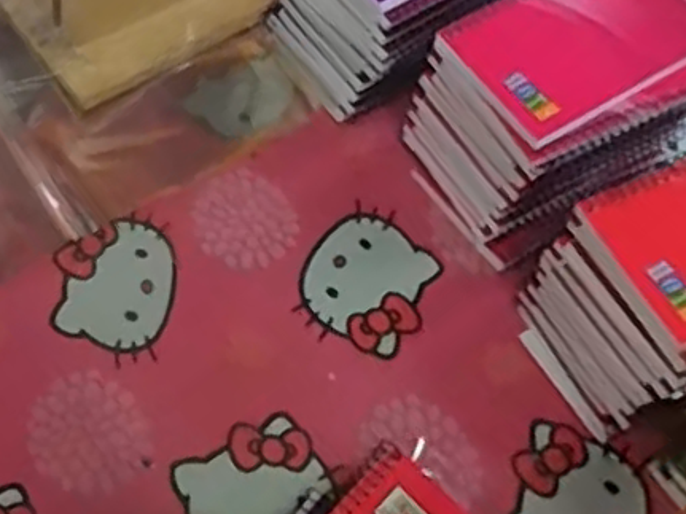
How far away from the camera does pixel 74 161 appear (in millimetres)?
541

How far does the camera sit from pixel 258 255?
0.536 meters

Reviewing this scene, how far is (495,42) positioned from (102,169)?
0.239 meters

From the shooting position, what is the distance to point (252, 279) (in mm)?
527

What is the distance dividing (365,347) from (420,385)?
37 mm

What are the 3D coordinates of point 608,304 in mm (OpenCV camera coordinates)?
(124, 24, 465)

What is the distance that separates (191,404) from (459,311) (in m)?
0.164

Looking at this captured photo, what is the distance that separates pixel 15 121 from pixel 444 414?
31.7cm

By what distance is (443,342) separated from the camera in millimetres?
526

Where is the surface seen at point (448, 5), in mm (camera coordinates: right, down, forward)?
(56, -142, 535)

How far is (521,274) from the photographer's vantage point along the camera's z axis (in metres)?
0.550

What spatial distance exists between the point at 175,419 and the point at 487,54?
0.251m

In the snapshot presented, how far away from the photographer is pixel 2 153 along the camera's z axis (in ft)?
1.727

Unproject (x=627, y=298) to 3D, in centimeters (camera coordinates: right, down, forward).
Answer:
(12.9, 2.0, 45.2)

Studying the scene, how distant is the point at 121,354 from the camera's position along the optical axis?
48.7 cm

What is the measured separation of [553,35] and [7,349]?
0.335 metres

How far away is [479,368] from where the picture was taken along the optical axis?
0.522 meters

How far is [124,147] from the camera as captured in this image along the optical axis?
557 millimetres
